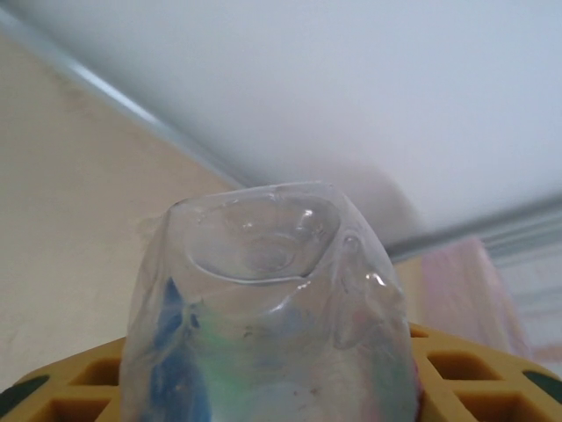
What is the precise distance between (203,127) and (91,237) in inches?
12.50

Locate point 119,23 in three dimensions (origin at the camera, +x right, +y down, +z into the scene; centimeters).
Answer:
(-21.6, -25.3, 46.3)

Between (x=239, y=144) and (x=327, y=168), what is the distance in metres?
0.187

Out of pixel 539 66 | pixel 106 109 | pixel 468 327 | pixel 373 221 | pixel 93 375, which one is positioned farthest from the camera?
pixel 373 221

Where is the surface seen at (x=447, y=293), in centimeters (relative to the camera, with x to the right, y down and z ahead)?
(25.4, 12.6, 50.9)

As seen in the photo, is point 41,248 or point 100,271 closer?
point 41,248

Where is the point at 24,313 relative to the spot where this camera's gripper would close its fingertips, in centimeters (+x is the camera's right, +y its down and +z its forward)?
(-22.0, 5.6, 19.9)

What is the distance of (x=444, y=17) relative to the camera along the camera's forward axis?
453 millimetres

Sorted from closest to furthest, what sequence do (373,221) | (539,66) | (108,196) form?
(108,196) → (539,66) → (373,221)

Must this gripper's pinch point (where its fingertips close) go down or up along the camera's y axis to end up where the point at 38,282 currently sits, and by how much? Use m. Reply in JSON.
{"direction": "down", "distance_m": 0.033}

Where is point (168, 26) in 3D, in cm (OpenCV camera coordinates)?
(-15.1, -25.0, 46.7)

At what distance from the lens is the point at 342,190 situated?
77.0cm

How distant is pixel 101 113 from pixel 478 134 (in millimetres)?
624

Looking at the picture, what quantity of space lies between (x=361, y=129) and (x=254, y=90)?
206 mm

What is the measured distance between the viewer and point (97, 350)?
0.243 ft

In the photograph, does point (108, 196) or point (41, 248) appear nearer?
point (41, 248)

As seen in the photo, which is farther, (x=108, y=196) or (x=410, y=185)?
(x=410, y=185)

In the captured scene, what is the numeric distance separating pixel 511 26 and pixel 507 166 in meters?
0.324

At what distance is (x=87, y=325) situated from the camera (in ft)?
1.082

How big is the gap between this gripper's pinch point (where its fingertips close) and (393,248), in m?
0.957

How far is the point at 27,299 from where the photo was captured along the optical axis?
298 millimetres

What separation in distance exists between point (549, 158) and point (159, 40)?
0.750 meters

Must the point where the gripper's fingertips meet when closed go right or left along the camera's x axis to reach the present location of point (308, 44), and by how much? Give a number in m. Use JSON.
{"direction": "right", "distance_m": 0.044}

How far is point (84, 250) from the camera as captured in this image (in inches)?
13.89

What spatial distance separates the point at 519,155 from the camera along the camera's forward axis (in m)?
0.670

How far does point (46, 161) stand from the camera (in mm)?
353

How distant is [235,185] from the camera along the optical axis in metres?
0.604
